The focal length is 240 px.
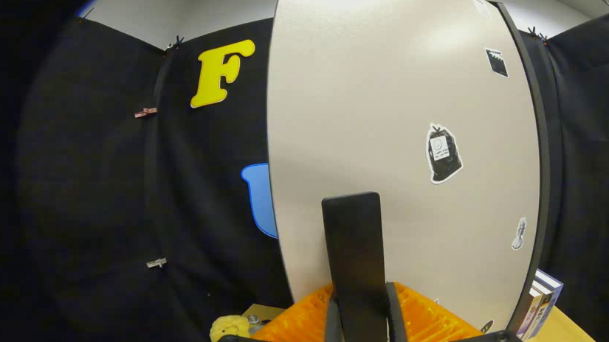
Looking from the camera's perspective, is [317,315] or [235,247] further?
[235,247]

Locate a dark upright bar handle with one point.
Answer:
(354, 268)

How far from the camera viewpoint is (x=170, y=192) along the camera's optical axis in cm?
87.8

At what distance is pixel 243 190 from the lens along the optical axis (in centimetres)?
83.7

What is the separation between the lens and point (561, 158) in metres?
0.570

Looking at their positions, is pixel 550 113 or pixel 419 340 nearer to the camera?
pixel 419 340

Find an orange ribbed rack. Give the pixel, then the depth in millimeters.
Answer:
(433, 323), 74 millimeters

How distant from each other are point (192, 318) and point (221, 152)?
0.844m

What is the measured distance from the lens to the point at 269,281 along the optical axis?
81.6 cm

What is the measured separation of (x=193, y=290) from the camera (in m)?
0.857

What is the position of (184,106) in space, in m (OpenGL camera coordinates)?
(-0.518, 0.303, -0.897)

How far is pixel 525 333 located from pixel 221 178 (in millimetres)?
1110

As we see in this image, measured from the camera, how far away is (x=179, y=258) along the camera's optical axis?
86.5 centimetres

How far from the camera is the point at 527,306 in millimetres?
276

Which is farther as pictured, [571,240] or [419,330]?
[571,240]

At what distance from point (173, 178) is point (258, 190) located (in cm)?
39.1

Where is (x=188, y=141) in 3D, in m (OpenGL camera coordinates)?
(-0.471, 0.136, -0.886)

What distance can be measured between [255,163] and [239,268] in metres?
0.455

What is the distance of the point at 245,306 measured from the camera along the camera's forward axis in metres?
0.844
